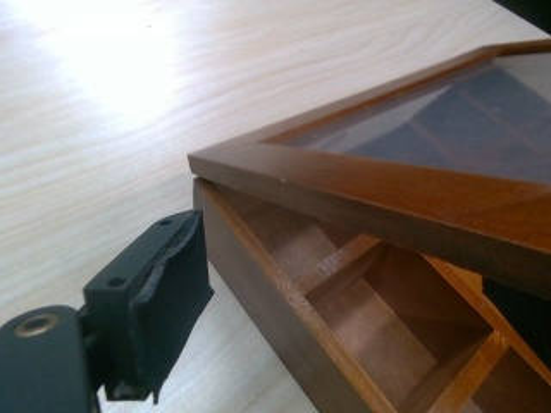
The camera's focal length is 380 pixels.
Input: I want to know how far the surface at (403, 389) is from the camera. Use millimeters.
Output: About 173 mm.
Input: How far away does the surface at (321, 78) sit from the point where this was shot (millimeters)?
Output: About 320 mm.
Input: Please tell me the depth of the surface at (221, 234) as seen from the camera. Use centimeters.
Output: About 17.0 cm.
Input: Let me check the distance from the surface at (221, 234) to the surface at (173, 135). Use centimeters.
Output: About 11.0 cm.
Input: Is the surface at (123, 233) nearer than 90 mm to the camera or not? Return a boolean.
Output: False
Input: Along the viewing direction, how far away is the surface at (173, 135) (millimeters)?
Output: About 253 mm.
